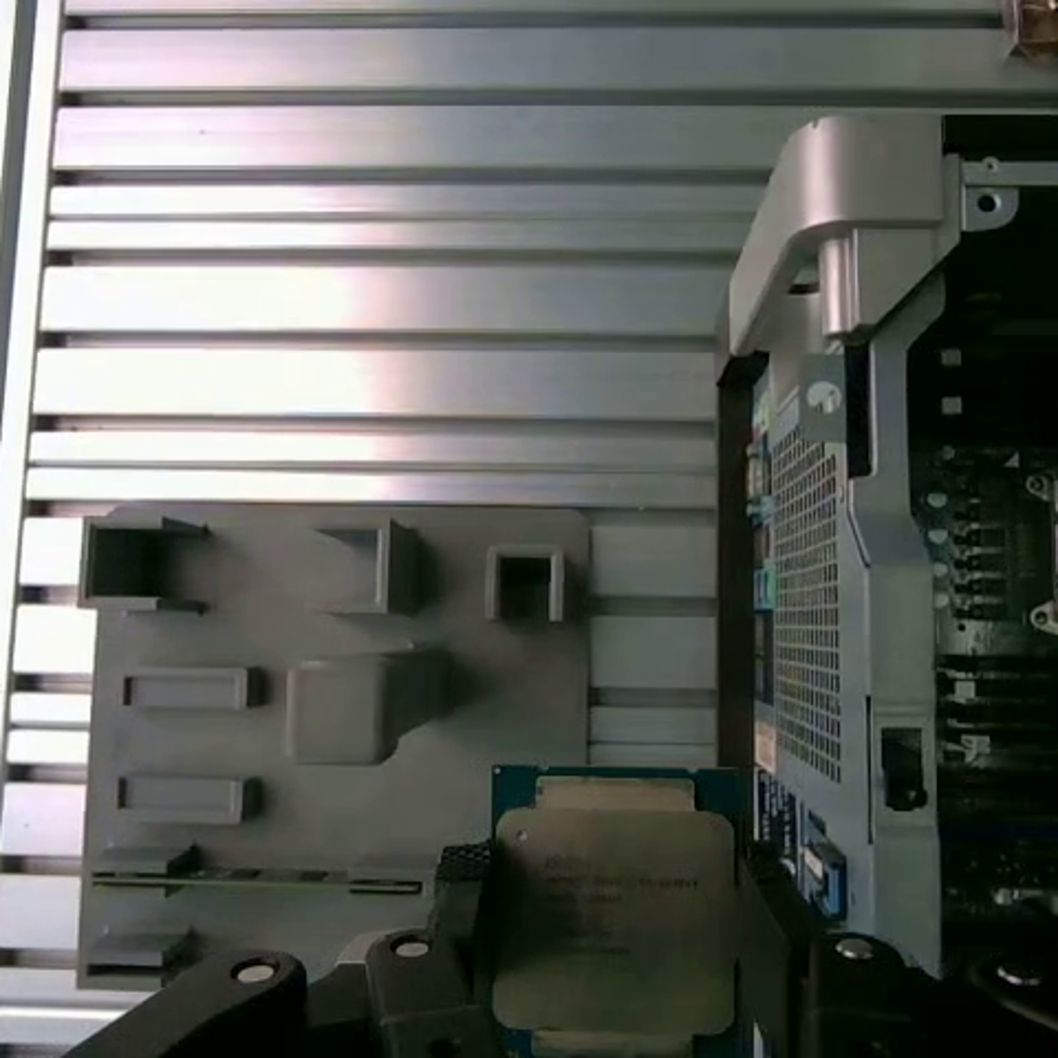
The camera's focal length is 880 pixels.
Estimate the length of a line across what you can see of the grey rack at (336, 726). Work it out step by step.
Real size ~ 21.8 cm
Edges: (90, 745), (586, 748)
Apparent size = sqrt((586 - 90)**2 + (748 - 745)**2) = 496 px
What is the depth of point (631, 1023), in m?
0.15
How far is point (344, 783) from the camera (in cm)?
37.7
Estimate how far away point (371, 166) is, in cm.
41.1
